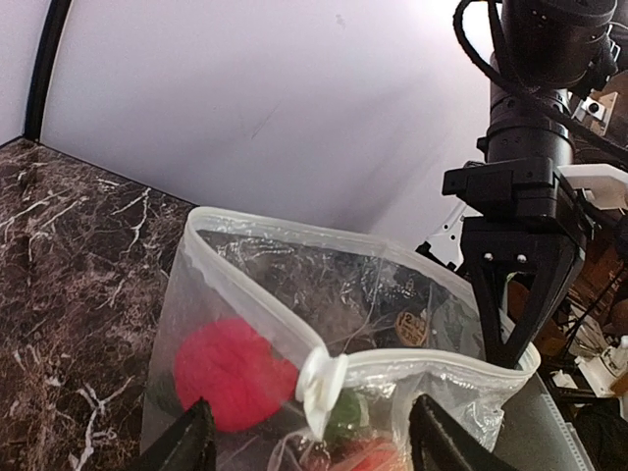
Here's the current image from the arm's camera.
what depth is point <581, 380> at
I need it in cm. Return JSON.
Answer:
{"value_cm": 66.3}
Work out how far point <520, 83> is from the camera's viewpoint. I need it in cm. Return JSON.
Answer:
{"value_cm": 14.8}
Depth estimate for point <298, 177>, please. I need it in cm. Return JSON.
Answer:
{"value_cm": 63.5}
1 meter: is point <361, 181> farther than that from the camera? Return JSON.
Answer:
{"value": false}
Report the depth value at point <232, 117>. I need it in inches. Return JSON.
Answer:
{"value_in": 22.2}
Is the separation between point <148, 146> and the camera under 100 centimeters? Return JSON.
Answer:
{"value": true}
